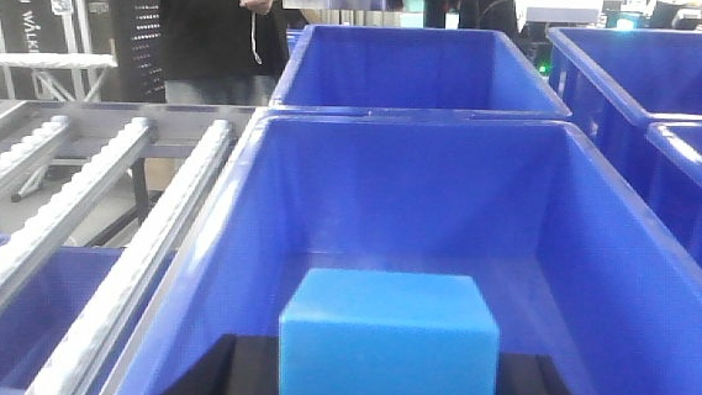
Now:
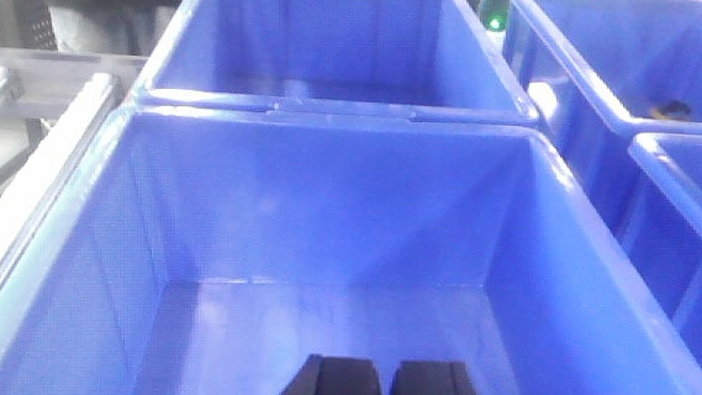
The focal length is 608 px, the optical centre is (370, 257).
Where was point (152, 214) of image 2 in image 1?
[279, 196]
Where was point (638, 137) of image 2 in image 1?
[652, 125]
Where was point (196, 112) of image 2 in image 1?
[313, 118]
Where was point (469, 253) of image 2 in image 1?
[521, 225]
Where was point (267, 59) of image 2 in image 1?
[350, 102]
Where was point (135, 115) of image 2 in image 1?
[271, 122]
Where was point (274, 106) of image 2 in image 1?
[368, 113]
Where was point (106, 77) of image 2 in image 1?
[224, 122]
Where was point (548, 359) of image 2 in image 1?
[583, 286]
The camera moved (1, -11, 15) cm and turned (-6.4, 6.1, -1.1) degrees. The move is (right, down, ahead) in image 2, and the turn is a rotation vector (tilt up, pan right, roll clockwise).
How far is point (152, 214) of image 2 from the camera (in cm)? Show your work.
Same point in image 1: (279, 196)
Lens distortion: small
Without the rotation = (279, 196) rotated by (6.4, -6.1, 1.1) degrees = (211, 122)
Disparity in y = 122 - 214 = -92 px
Pixels from centre = 122 - 257 = -135 px
Depth = (focal length * move down - pixels from centre * move ahead) / disparity = (608 * (-11) - (-135) * 15) / (-92) = (-6688 - (-2025)) / (-92) = -4663 / (-92) = 50.7 cm
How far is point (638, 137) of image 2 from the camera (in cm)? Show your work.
Same point in image 1: (652, 125)
Lens distortion: small
Without the rotation = (652, 125) rotated by (6.4, -6.1, 1.1) degrees = (587, 64)
Disparity in y = 64 - 137 = -73 px
Pixels from centre = 64 - 257 = -193 px
Depth = (focal length * move down - pixels from centre * move ahead) / disparity = (608 * (-11) - (-193) * 15) / (-73) = (-6688 - (-2895)) / (-73) = -3793 / (-73) = 52.0 cm
